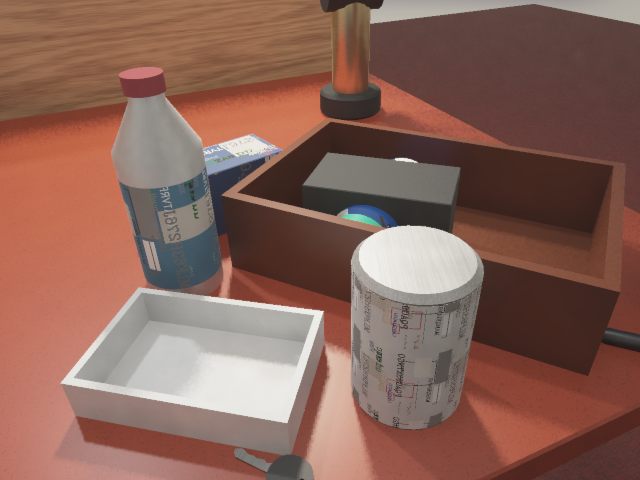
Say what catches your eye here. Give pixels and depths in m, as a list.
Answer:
- can (412, 324): 0.268 m
- bottle (166, 189): 0.373 m

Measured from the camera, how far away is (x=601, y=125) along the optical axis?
8.881ft

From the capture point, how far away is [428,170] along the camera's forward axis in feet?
1.494

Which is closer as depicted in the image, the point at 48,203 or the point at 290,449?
the point at 290,449

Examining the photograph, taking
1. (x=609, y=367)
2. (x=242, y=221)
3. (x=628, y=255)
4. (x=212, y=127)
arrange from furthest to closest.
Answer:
1. (x=212, y=127)
2. (x=628, y=255)
3. (x=242, y=221)
4. (x=609, y=367)

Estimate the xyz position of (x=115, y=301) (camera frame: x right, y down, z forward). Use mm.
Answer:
(-174, 52, 434)

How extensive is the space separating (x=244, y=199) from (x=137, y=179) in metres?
0.089

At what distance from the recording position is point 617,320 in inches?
15.68

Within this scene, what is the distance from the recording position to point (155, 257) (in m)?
0.406

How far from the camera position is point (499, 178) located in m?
0.510

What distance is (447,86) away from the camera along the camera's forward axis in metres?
3.337

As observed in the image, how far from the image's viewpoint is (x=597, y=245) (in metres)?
0.415

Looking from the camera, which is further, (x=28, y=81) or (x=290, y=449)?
(x=28, y=81)

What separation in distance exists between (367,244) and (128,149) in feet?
0.614

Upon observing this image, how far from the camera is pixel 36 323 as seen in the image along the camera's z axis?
41.4cm

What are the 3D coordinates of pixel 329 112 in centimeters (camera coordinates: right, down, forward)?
(1.5, -19.5, 78.0)

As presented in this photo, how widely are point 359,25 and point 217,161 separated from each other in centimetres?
35.0

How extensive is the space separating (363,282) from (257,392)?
0.410 ft
